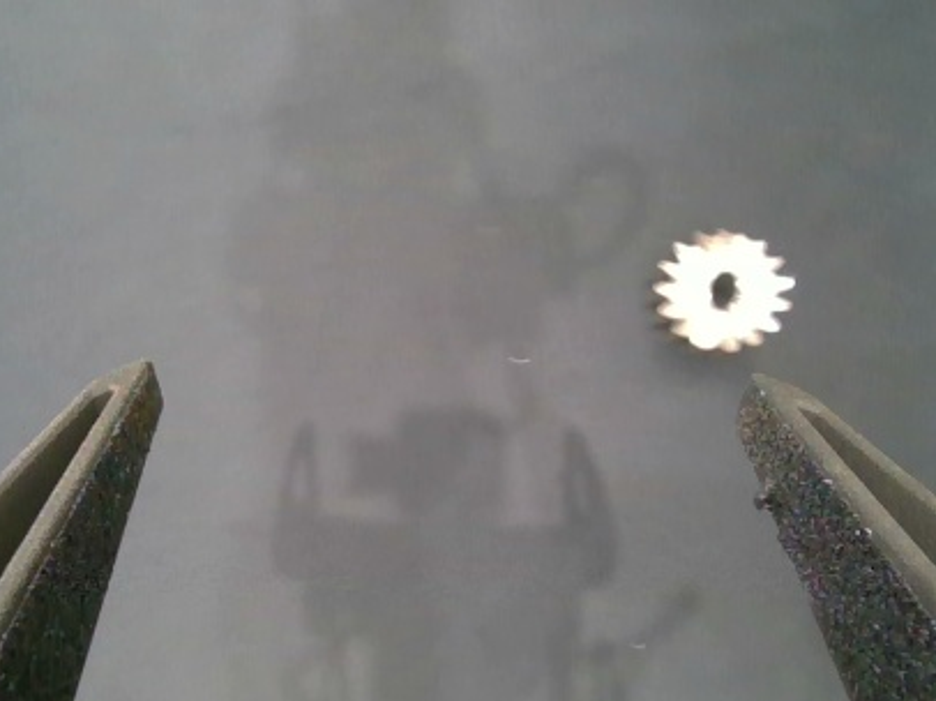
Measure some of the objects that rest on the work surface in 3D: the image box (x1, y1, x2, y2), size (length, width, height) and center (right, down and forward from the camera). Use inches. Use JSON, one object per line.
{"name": "small metal gear", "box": [655, 231, 795, 353], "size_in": [1.7, 1.6, 0.9], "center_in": [3.5, -0.8, 11.4]}

